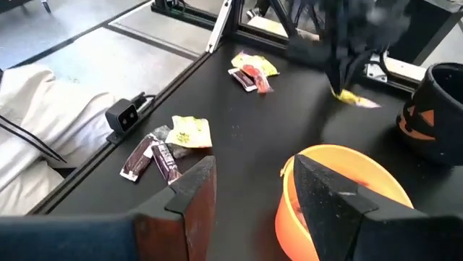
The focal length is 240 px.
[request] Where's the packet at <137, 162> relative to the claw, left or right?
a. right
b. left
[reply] b. left
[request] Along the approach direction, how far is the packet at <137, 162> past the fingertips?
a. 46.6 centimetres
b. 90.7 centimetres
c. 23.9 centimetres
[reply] c. 23.9 centimetres
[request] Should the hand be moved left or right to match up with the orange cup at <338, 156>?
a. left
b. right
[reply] b. right
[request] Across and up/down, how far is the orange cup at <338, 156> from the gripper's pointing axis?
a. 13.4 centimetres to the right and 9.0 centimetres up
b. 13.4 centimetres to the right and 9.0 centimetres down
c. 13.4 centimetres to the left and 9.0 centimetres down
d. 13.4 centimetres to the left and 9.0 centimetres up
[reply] b. 13.4 centimetres to the right and 9.0 centimetres down
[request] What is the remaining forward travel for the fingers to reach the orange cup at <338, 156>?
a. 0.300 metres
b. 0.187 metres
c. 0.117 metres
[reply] b. 0.187 metres
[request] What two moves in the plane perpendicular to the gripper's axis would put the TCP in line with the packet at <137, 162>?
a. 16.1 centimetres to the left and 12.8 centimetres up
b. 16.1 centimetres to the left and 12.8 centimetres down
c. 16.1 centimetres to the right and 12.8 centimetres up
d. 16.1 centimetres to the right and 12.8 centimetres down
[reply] b. 16.1 centimetres to the left and 12.8 centimetres down
